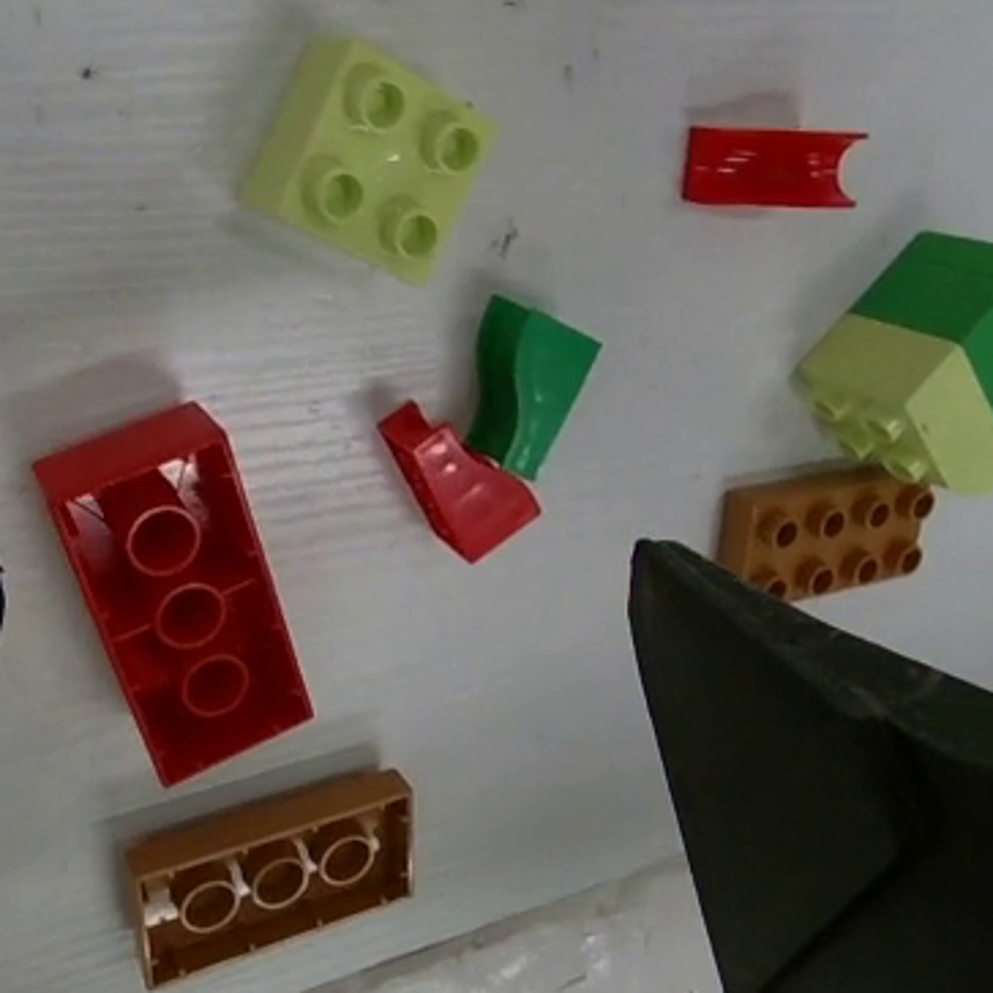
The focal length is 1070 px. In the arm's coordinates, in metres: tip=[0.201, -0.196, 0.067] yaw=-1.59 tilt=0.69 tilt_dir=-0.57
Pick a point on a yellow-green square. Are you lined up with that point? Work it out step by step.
Yellow-green square: pixel (369, 162)
Where the gripper would land if lowered straight down: (225, 481)
Offset right in the image ≈ 0.028 m
Offset up in the image ≈ 0.052 m
Image right, in the arm's axes = (cos(yaw), sin(yaw)) = (cos(-1.59), sin(-1.59)) = (-0.019, -1.000)
Image up, in the arm's axes = (-sin(yaw), cos(yaw)) = (1.000, -0.019)
Move = offset right * image right + offset up * image up = 0.028 * (-0.019, -1.000) + 0.052 * (1.000, -0.019) = (0.051, -0.029) m
Goal = tip + move = (0.201, -0.196) + (0.051, -0.029) = (0.252, -0.225) m
Length of the move = sqrt(0.051^2 + (-0.029)^2) = 0.059 m
Lined up (within 0.02 m)? 0.059 >= 0.02, so no
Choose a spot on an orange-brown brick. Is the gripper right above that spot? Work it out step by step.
Orange-brown brick: pixel (811, 536)
Where the gripper would land if lowered straight down: (225, 481)
Offset right in the image ≈ 0.159 m
Offset up in the image ≈ -0.044 m
Image right, in the arm's axes = (cos(yaw), sin(yaw)) = (cos(-1.59), sin(-1.59)) = (-0.019, -1.000)
Image up, in the arm's axes = (-sin(yaw), cos(yaw)) = (1.000, -0.019)
Move = offset right * image right + offset up * image up = 0.159 * (-0.019, -1.000) + (-0.044) * (1.000, -0.019) = (-0.047, -0.158) m
Goal = tip + move = (0.201, -0.196) + (-0.047, -0.158) = (0.154, -0.354) m
Length of the move = sqrt((-0.047)^2 + (-0.158)^2) = 0.165 m
Lined up (within 0.02 m)? 0.165 >= 0.02, so no
